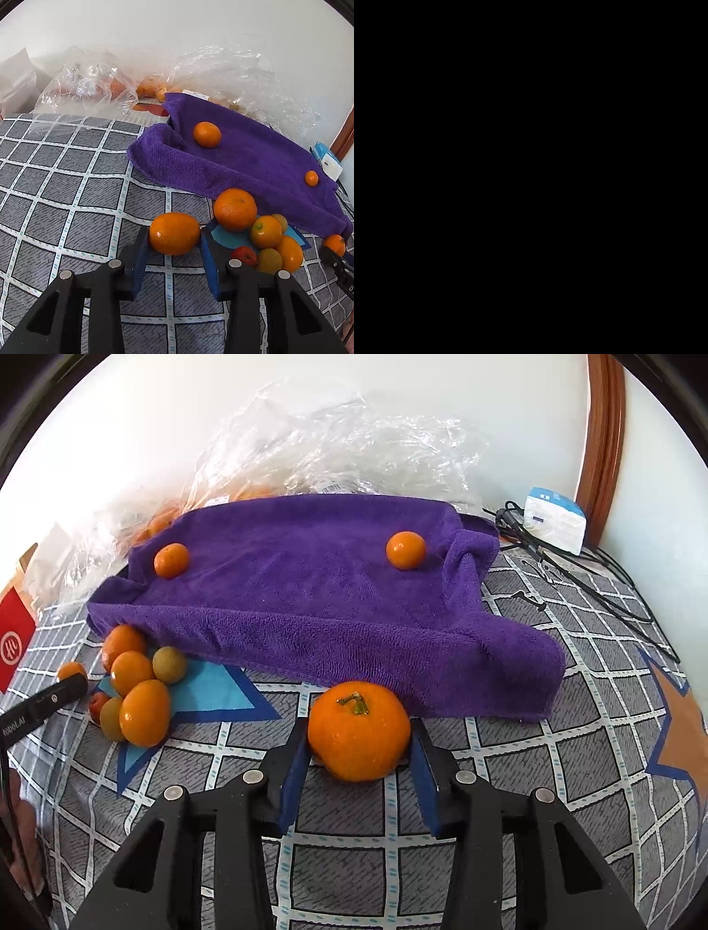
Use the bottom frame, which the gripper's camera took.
1. What's the distance between the purple towel at x=309, y=584 and the stemmed orange at x=359, y=731?
about 13.4 cm
2. nearer the camera? the purple towel at x=309, y=584 or the stemmed orange at x=359, y=731
the stemmed orange
3. Would a ruler show the stemmed orange at x=359, y=731 as wider than 9 cm? Yes or no?
no
